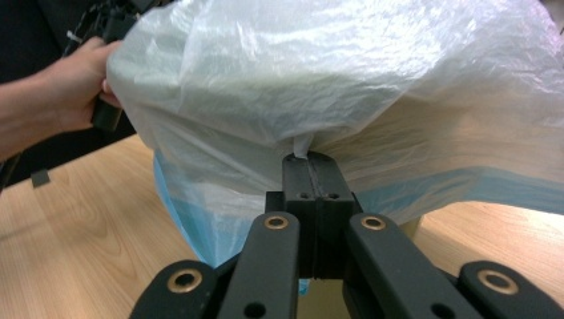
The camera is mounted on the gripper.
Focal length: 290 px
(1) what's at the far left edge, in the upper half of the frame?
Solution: It's a person's bare forearm and hand, gripping a black device.
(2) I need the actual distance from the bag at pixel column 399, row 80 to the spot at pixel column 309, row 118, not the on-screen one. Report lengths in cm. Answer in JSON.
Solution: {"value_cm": 3.1}
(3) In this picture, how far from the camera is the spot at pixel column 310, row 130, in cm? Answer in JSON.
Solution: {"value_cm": 10.3}
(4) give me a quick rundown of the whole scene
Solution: A black gripper has its fingers closed at the bottom of the view, pinching a translucent whitish plastic bag with a blue band along its lower part. A hand at the left holds a black device, and there's a light wood-grain surface underneath.
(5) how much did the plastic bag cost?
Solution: Can't tell the bag's price from this photo.
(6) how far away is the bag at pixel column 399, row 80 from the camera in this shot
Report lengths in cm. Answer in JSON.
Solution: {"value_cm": 9.0}
